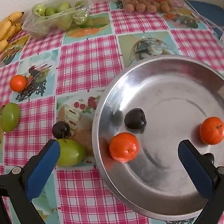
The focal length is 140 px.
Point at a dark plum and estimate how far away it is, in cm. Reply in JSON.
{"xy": [135, 118], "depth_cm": 17.7}
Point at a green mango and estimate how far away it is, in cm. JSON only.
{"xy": [71, 153], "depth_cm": 15.7}
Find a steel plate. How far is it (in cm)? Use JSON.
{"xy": [210, 85], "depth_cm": 19.7}
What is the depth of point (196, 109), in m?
0.195
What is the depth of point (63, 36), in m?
0.292
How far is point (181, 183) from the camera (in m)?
0.152
